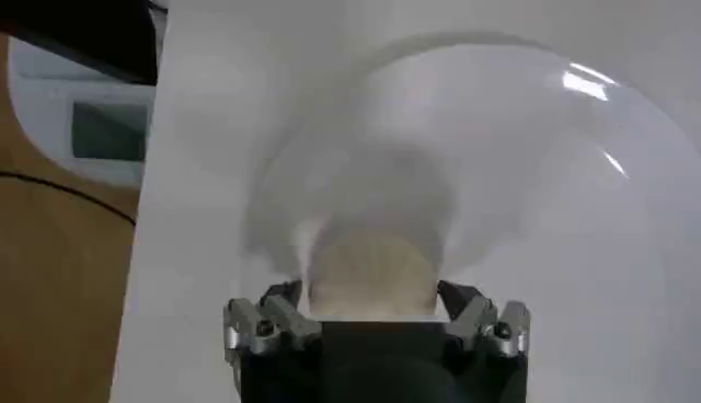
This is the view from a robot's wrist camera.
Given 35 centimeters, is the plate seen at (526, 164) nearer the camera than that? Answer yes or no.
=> Yes.
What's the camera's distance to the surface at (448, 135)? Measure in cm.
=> 24.5 centimeters from the camera.
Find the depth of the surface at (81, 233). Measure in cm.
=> About 103.8 centimeters from the camera.
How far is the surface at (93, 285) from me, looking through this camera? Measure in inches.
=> Around 40.5 inches.
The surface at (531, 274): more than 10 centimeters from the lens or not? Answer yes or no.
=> Yes.
